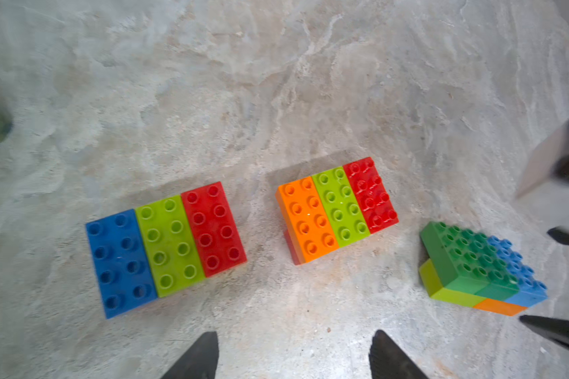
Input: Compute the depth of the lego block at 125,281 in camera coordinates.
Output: 5.9 inches.
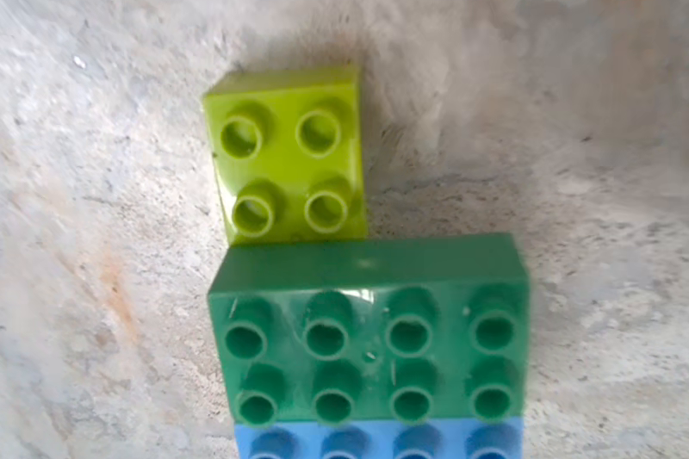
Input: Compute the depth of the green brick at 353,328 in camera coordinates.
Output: 4.6 inches.
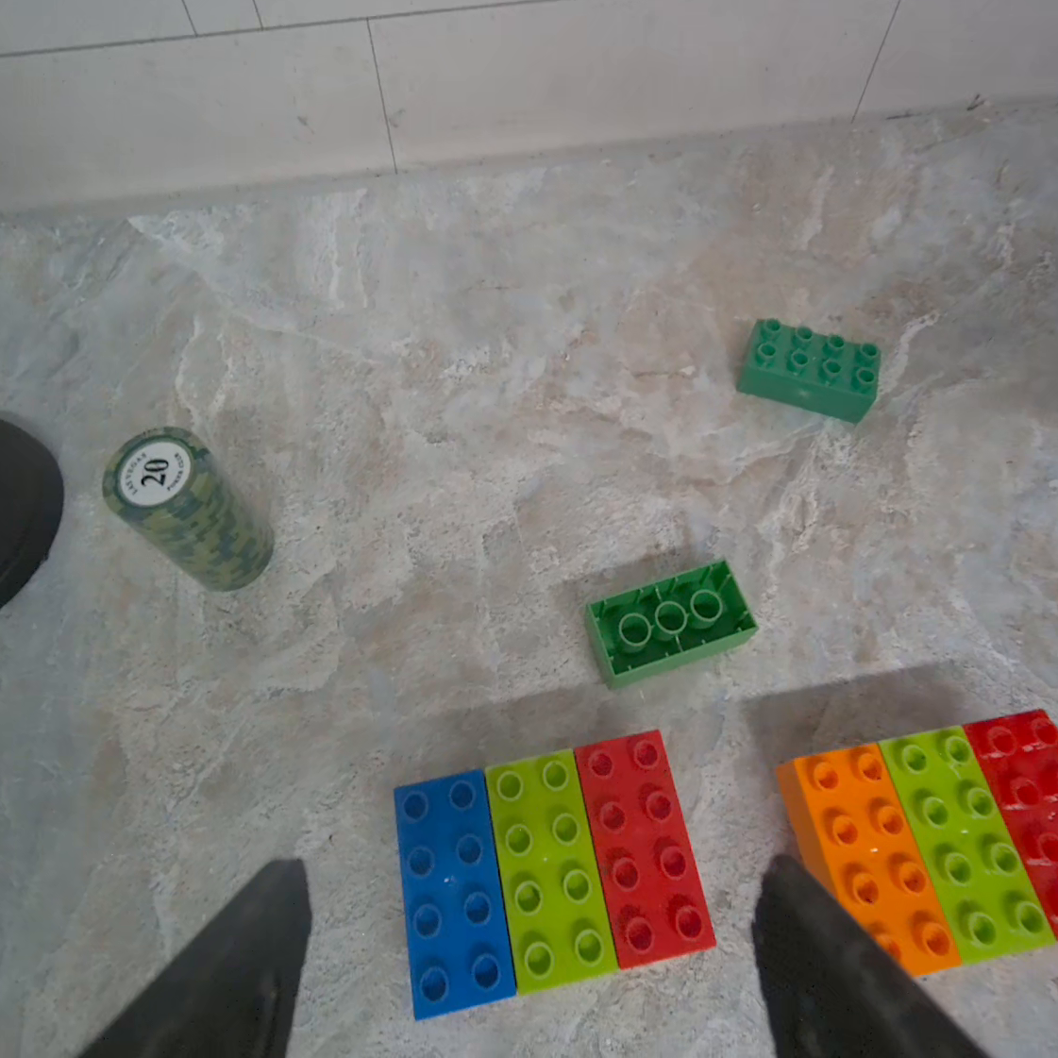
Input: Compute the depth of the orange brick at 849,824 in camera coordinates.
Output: 8.1 inches.
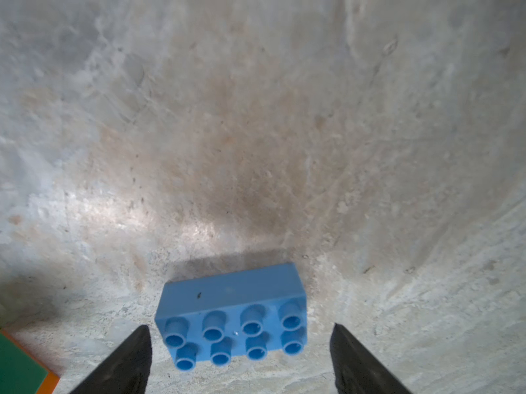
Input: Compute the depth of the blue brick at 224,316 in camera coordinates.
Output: 3.7 inches.
